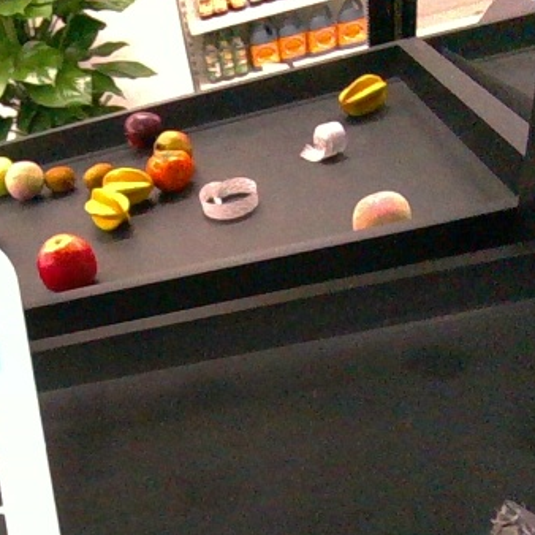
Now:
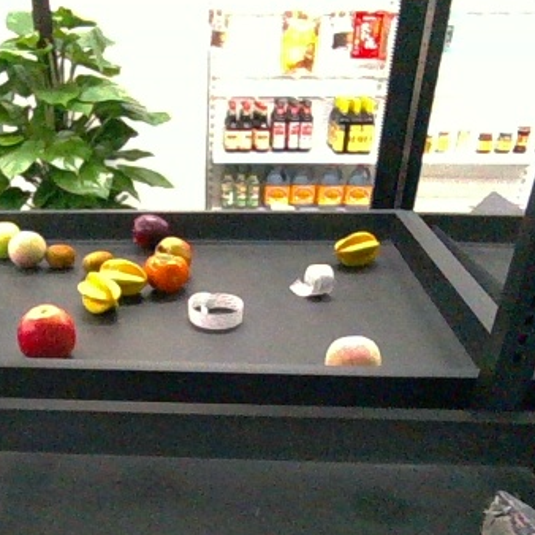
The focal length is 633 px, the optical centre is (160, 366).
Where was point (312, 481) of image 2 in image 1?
[363, 352]
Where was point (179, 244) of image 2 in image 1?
[176, 137]
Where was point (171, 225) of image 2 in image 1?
[164, 118]
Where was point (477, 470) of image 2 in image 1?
[533, 303]
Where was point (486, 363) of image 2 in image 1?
[524, 189]
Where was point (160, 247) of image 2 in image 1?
[158, 145]
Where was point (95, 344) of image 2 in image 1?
[117, 262]
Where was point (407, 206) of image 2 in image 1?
[409, 32]
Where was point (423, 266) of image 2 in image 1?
[438, 97]
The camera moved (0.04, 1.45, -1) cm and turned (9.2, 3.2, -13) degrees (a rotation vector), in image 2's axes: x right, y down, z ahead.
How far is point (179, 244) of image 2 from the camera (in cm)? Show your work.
In image 1: (176, 137)
Lens distortion: small
Without the rotation = (176, 137) rotated by (-9.2, -3.2, 13) degrees = (179, 251)
Parallax in y = 251 - 244 = 7 px, too small to triangulate
Estimated depth: about 133.8 cm
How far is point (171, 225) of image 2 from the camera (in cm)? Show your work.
In image 1: (164, 118)
Lens distortion: small
Without the rotation = (164, 118) rotated by (-9.2, -3.2, 13) degrees = (171, 232)
Parallax in y = 232 - 225 = 7 px, too small to triangulate
Estimated depth: about 154.5 cm
